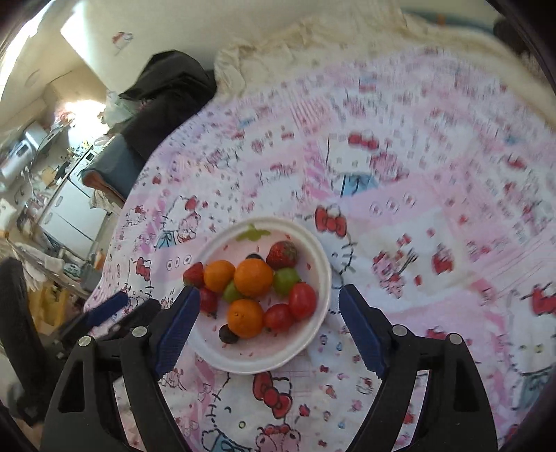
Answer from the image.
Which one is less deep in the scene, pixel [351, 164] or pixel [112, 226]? Pixel [351, 164].
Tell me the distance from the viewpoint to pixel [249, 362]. Roughly 194 mm.
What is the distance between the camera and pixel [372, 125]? Roughly 305 mm.
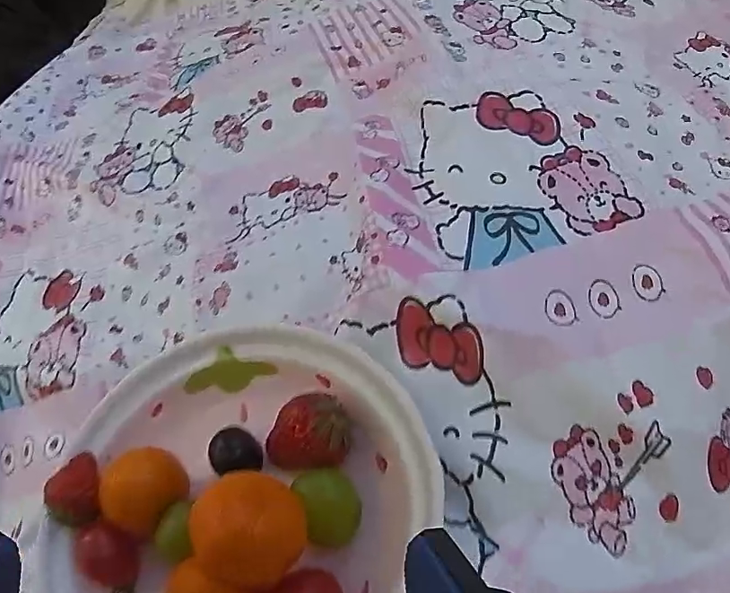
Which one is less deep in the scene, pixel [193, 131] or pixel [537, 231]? Pixel [537, 231].
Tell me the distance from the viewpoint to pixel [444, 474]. Roughly 219 mm.
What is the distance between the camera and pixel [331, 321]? Roughly 271 mm.
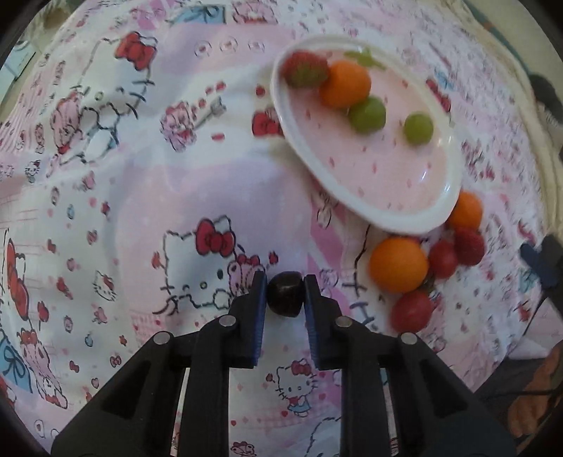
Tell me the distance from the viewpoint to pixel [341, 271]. Roughly 142 mm.
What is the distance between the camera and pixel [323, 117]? Roughly 156 mm.
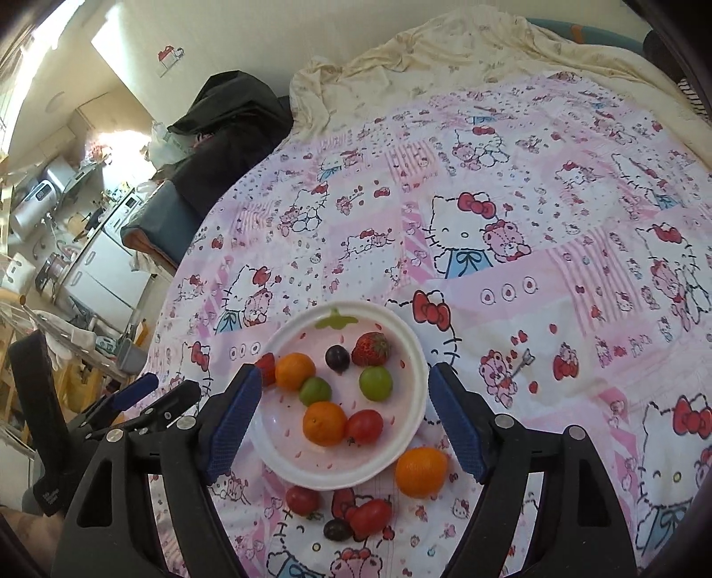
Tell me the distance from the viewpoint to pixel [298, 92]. Roughly 1003 mm.
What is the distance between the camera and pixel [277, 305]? Roughly 355 mm.
